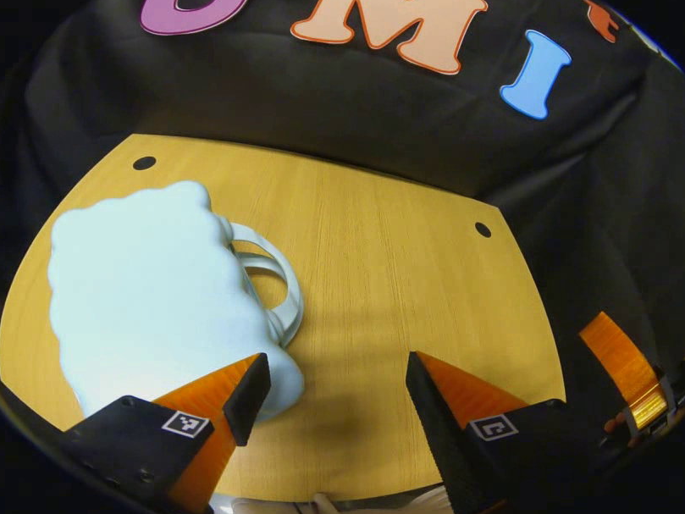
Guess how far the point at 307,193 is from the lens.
52.4 cm
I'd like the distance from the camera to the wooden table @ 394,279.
44.1 cm
